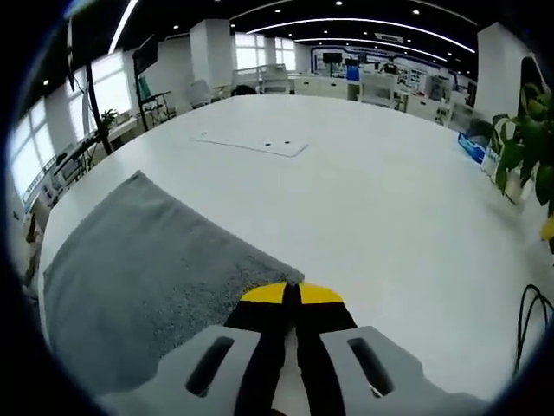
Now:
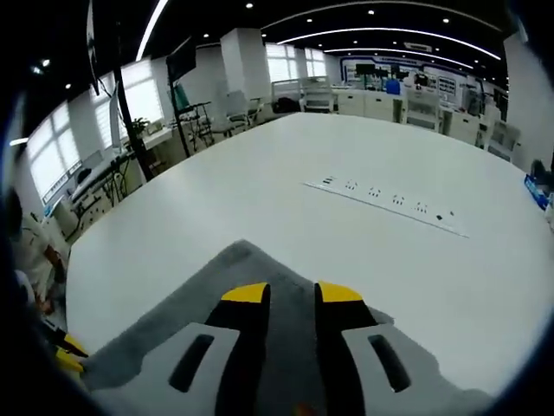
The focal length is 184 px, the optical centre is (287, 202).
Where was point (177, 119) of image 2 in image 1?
[141, 109]
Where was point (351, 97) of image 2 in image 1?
[307, 83]
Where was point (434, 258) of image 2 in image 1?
[235, 167]
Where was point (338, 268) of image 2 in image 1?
[169, 174]
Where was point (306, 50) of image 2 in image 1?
[276, 39]
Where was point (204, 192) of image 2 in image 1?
[134, 154]
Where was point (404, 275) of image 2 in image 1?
[202, 175]
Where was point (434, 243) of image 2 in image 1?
[245, 159]
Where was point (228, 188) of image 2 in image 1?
[147, 149]
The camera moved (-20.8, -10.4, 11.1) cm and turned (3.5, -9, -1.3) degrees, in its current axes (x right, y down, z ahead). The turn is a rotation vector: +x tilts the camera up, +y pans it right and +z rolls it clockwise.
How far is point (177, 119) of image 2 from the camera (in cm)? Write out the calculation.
Match in image 1: (141, 109)
Lens distortion: too large to triangulate
Depth by eye ≈ 139.6 cm
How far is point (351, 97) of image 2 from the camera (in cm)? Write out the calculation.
Match in image 1: (307, 83)
Lens distortion: too large to triangulate
Depth by eye ≈ 212.9 cm
